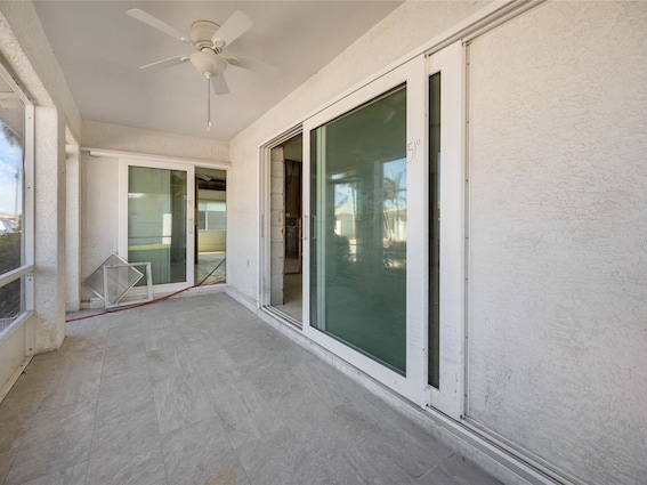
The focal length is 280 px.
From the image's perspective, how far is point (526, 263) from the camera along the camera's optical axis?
4.22ft

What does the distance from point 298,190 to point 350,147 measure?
206 inches

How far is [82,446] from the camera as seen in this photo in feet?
4.40

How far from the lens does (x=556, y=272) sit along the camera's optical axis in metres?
1.21

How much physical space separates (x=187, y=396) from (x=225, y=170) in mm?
3971

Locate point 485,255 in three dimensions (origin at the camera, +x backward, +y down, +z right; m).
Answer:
(-1.42, 0.06, 0.79)

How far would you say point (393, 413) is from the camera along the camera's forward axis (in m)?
1.70

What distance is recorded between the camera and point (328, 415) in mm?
1652

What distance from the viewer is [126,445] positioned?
4.47 feet

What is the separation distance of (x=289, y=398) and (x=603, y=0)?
7.84 ft

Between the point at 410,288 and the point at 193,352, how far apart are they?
1.93m

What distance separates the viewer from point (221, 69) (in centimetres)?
206

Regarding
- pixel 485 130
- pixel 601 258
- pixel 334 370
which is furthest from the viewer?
pixel 334 370

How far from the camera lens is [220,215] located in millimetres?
10155

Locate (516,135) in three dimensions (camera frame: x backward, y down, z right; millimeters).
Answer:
(-1307, -483, 860)

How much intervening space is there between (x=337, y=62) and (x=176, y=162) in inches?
120

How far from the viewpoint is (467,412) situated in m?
1.49

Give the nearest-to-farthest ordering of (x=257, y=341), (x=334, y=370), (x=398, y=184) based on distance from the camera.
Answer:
(x=398, y=184) < (x=334, y=370) < (x=257, y=341)

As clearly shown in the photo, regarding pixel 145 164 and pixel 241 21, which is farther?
pixel 145 164

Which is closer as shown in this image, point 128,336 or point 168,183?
point 128,336

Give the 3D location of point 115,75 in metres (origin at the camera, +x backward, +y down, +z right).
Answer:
(-2.57, -1.58, -1.98)

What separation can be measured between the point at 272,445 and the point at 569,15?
2.30 m

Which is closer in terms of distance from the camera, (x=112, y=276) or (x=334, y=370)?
(x=334, y=370)
